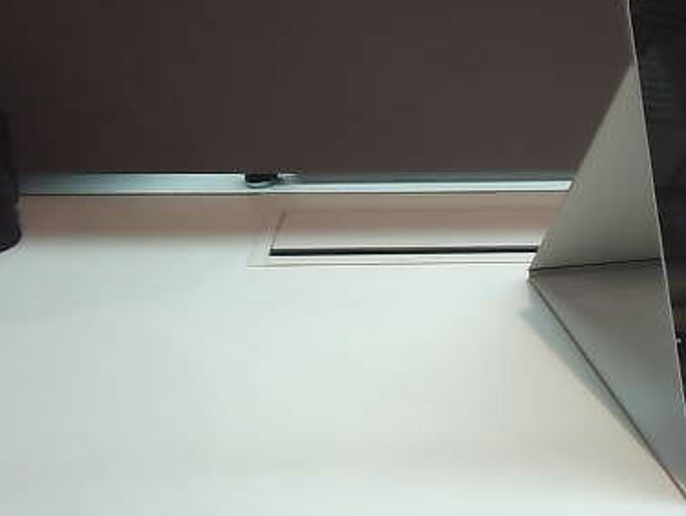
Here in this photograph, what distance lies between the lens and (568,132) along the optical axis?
26.79 inches

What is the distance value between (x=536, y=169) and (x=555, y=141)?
2.8 centimetres

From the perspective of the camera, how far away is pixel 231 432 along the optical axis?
40.9 cm

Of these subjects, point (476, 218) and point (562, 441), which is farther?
point (476, 218)

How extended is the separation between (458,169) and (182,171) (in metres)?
0.231

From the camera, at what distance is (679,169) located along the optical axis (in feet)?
1.211

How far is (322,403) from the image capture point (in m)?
0.429

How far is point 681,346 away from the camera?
0.355 meters

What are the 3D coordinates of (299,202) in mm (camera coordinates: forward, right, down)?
(711, -36, -47)

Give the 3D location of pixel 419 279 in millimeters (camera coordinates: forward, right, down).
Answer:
(562, 52, 14)

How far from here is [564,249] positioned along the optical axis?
53.6cm

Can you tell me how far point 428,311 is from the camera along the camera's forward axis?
1.700 feet

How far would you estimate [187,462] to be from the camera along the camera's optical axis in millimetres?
391

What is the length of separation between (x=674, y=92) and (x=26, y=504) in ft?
1.115

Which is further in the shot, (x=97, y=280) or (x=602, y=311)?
(x=97, y=280)

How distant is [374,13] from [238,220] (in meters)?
0.191

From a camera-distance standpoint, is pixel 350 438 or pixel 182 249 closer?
pixel 350 438

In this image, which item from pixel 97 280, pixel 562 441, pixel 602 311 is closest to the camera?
pixel 562 441

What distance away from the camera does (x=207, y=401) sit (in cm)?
43.7

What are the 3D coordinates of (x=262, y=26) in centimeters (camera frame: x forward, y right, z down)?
(66.1, -6.0, -17.6)

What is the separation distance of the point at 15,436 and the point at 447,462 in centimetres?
20.9

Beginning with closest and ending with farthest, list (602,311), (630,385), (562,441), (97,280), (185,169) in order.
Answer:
(562,441) → (630,385) → (602,311) → (97,280) → (185,169)

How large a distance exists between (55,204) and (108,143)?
68mm
